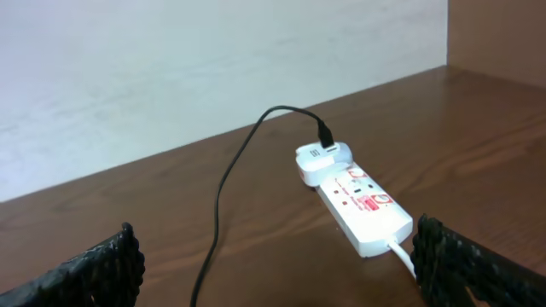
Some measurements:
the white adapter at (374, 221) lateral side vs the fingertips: right
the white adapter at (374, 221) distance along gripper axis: 0.156 meters
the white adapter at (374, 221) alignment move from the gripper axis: 0.105 meters to the right, then 0.110 meters down
